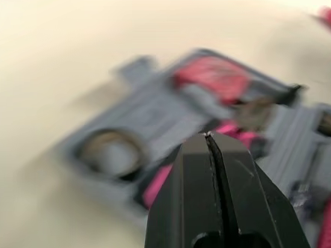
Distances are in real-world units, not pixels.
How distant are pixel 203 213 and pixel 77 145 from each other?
145 mm

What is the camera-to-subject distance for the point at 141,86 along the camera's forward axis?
0.790 ft

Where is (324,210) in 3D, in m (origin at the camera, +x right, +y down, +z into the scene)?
(0.102, 0.056, 0.183)

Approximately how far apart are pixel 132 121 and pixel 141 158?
37 mm

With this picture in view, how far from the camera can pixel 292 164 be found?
0.201 metres

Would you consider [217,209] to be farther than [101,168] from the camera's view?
No

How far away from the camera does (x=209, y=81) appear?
0.256m

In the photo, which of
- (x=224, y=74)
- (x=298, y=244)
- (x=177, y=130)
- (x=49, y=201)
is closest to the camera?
(x=298, y=244)

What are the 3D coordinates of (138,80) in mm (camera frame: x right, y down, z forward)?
(-22, -35, 244)

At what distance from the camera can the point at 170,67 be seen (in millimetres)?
270

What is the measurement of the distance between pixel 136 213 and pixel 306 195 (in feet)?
0.368

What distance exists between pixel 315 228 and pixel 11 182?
18.4 centimetres

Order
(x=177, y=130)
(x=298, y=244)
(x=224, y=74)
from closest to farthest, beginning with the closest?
(x=298, y=244)
(x=177, y=130)
(x=224, y=74)

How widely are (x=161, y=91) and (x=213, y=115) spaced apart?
1.90 inches

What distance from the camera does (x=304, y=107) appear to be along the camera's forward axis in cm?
25.3

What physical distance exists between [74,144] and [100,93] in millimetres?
69

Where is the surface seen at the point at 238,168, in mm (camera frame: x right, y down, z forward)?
(18, 11, 72)

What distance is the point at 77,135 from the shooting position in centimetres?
19.8

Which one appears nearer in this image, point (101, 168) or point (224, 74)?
point (101, 168)

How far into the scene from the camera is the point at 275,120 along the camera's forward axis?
0.234m

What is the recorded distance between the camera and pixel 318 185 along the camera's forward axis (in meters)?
0.195

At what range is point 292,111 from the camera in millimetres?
245

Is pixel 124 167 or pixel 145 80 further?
pixel 145 80
